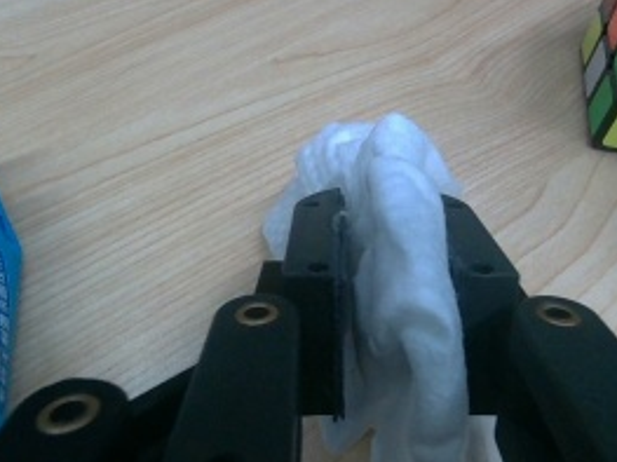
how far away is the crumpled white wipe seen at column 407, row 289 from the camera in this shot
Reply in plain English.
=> The estimated depth of the crumpled white wipe seen at column 407, row 289 from the camera is 6.9 cm.
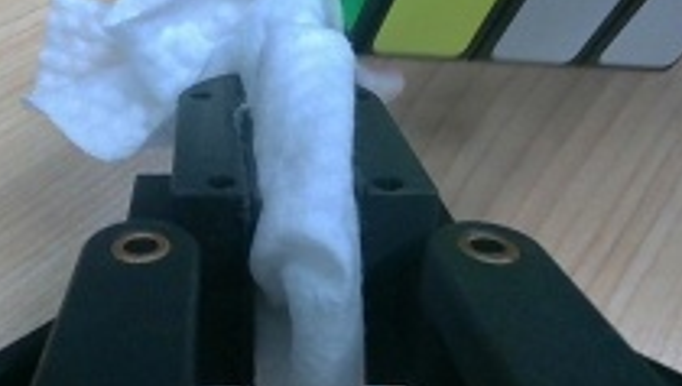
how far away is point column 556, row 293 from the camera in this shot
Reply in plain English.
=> The estimated depth of point column 556, row 293 from the camera is 7.1 cm.
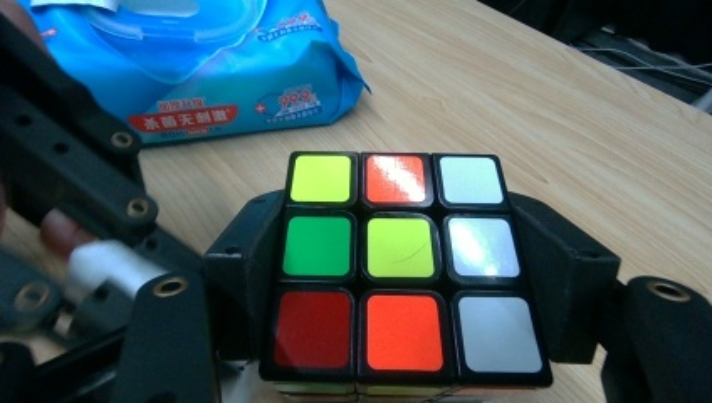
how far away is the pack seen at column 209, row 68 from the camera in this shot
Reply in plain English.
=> The estimated depth of the pack seen at column 209, row 68 from the camera is 20.3 cm.
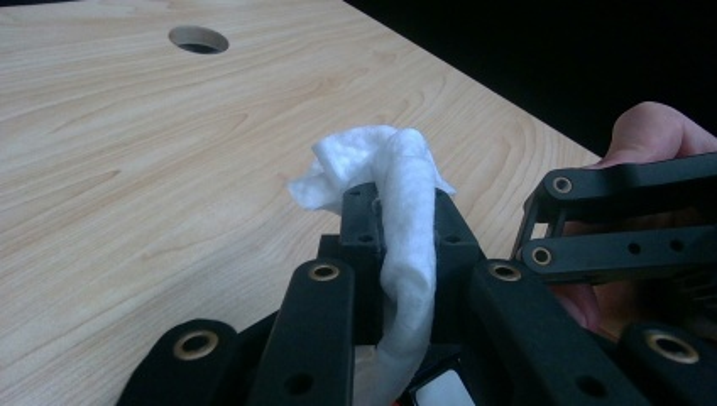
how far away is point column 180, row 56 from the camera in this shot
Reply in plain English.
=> The estimated depth of point column 180, row 56 from the camera is 29.9 cm.
